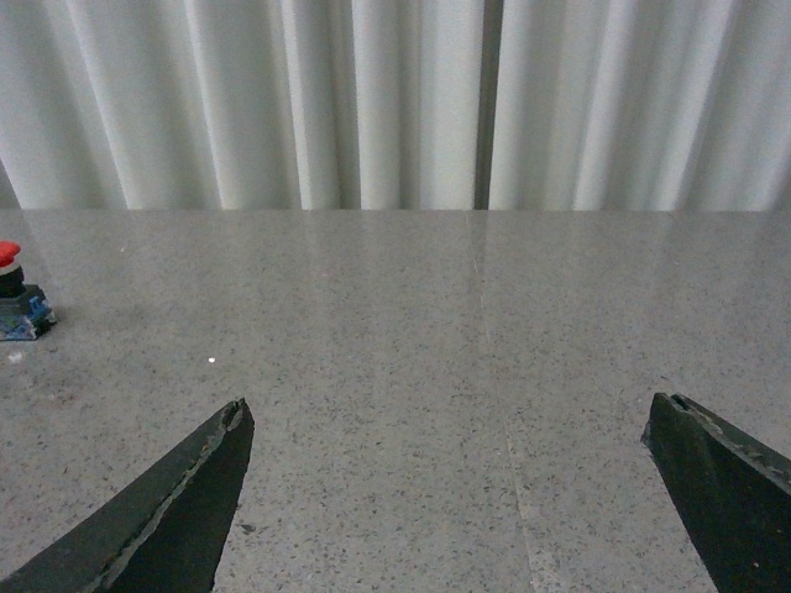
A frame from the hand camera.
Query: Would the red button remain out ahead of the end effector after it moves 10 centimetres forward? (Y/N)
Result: Y
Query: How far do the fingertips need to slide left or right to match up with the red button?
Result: 31.0 centimetres to the left, approximately.
